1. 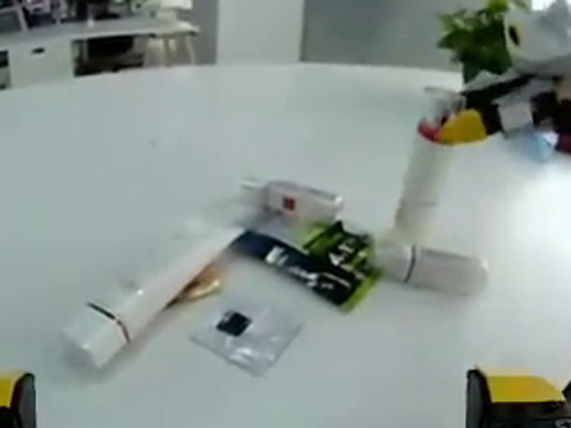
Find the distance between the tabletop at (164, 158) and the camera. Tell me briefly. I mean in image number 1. The camera is 54.8 centimeters from the tabletop at (164, 158).
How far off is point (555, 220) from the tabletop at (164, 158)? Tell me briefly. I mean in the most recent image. They're about 60.3 centimeters apart.
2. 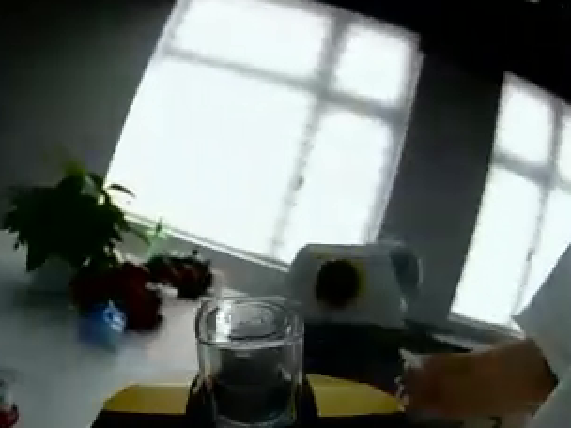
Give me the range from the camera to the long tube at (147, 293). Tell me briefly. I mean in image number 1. Its depth is about 28.2 centimeters.
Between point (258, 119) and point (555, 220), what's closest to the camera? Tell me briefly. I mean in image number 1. It's point (555, 220).
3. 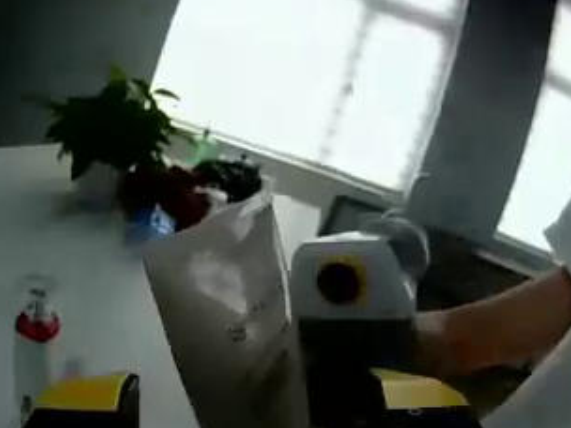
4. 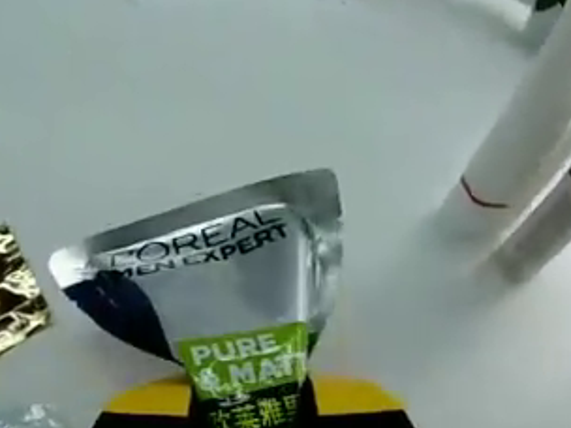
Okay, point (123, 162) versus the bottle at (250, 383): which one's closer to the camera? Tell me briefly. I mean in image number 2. That would be the bottle at (250, 383).
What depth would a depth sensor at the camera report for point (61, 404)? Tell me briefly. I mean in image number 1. 21.3 centimeters, roughly.
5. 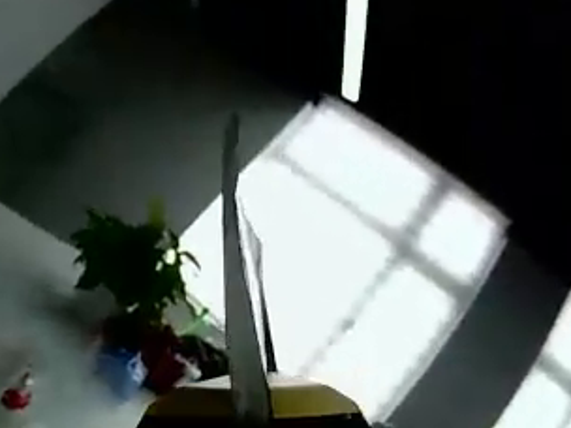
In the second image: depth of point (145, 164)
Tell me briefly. Roughly 231.7 centimeters from the viewpoint.
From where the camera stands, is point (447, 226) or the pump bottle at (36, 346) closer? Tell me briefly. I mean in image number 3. That would be the pump bottle at (36, 346).
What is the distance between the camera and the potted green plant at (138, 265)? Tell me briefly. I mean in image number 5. Roughly 97.3 centimeters from the viewpoint.
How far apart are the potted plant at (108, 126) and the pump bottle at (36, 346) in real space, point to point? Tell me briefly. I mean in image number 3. I get 74.6 centimeters.
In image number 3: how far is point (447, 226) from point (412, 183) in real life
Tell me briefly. About 34.7 centimeters, straight-line.
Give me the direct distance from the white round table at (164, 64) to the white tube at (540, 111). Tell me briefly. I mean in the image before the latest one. roughly 26.0 centimeters
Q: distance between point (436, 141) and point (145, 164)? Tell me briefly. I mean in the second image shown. The distance is about 182.0 centimeters.
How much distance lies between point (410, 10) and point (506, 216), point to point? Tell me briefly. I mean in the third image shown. About 138.6 centimeters, straight-line.
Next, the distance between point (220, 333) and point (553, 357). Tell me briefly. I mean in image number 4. Just about 22.0 centimeters.
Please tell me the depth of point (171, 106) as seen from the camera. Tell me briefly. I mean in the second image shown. About 233.3 centimeters from the camera.
